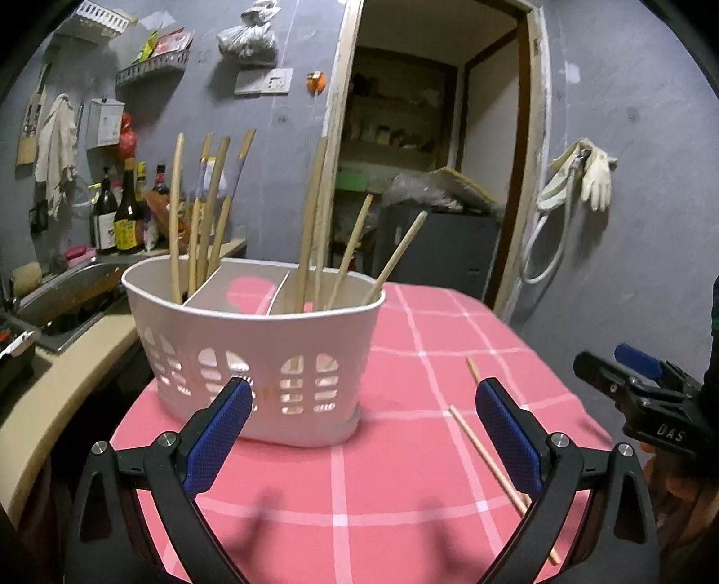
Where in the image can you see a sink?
(68,296)

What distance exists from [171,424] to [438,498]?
0.227m

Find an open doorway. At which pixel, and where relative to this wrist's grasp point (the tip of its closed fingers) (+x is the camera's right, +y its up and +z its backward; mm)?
[427,148], offset (510, 1234, -1719)

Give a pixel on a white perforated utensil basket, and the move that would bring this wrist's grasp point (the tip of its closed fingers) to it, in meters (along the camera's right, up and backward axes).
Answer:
[251, 356], offset (-0.063, 0.005, -0.017)

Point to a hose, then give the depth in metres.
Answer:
(571,187), 0.620 metres

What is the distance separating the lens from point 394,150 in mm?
1856

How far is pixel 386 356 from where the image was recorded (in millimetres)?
320

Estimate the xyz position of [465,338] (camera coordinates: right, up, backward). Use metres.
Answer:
(0.151, -0.051, -0.376)

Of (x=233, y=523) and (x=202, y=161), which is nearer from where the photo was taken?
(x=233, y=523)

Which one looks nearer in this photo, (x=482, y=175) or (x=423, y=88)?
(x=482, y=175)

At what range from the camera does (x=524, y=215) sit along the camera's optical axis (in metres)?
0.837

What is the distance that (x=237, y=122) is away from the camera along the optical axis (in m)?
0.629

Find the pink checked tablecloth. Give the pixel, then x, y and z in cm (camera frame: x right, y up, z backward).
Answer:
(403,484), at (3.2, -13.6, -17.3)

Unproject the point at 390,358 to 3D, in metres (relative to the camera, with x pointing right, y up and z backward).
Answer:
(0.034, -0.064, -0.318)

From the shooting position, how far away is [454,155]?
1761 mm

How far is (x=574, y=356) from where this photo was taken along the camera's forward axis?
0.699 metres

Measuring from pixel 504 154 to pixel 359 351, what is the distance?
1477mm

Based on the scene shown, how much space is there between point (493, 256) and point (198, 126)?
55.30 inches

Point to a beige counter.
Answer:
[58, 390]

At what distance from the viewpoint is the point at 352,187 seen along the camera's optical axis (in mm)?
1824

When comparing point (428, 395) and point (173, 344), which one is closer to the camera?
point (173, 344)

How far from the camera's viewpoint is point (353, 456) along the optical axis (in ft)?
0.639

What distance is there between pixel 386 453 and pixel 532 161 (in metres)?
1.032
